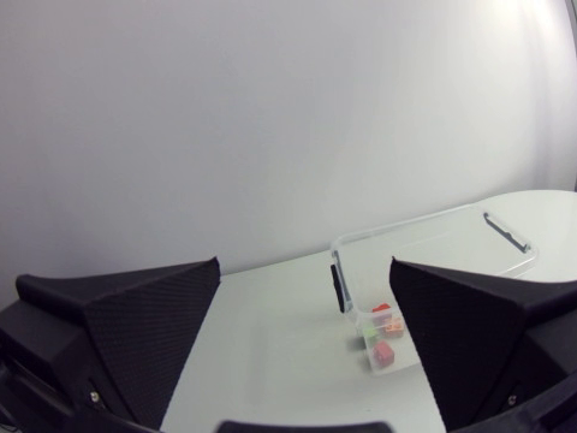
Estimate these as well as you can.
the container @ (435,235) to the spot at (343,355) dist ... 261 mm
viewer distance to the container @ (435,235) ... 421 mm
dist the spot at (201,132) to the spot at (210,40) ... 216 mm
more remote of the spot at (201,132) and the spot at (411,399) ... The spot at (201,132)
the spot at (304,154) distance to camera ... 631 mm
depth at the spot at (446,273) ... 69 mm
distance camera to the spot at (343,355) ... 417 mm
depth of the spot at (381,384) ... 344 mm
